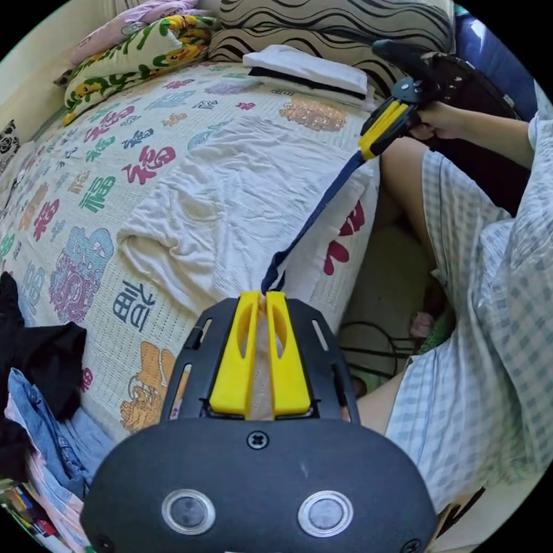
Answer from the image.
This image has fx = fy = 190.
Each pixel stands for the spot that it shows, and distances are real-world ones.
dist the spot at pixel (183, 178) to the spot at pixel (125, 425) - 0.461 meters
measured distance the spot at pixel (420, 177) to the spot at pixel (136, 203) - 0.600 meters
the spot at pixel (167, 279) camera range - 0.270 meters
the spot at pixel (163, 260) z distance from camera - 0.279 meters
lens-to-spot at pixel (183, 178) distance - 0.327 meters
